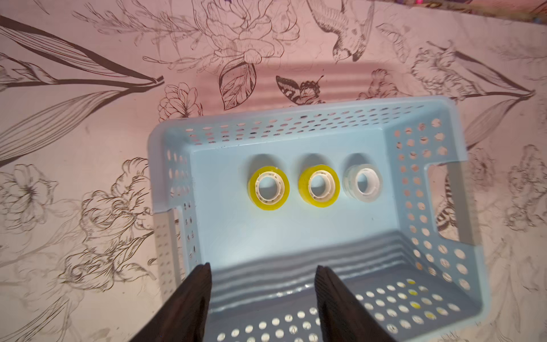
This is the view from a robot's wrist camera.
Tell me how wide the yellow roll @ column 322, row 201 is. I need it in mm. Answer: About 50 mm.
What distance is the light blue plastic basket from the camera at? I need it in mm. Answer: About 241 mm.
